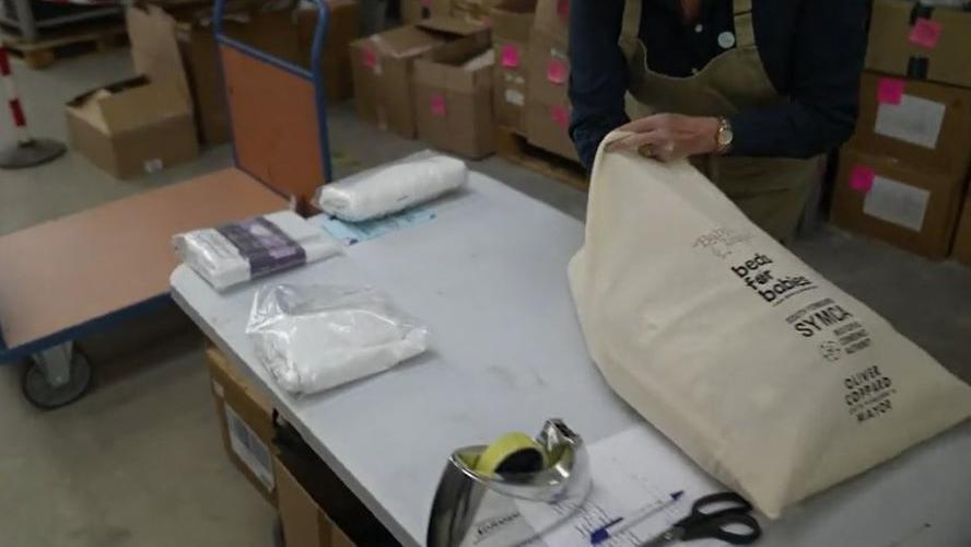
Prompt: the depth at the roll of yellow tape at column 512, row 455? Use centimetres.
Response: 198.0 cm

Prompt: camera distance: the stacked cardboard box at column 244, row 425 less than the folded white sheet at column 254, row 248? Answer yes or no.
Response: no

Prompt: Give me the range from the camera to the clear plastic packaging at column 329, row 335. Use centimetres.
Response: 229.2 cm

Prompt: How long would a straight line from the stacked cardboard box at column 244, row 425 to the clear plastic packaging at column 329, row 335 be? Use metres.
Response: 0.831 m

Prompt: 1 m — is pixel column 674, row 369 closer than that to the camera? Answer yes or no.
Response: no

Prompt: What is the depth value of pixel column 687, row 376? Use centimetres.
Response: 209.1 cm

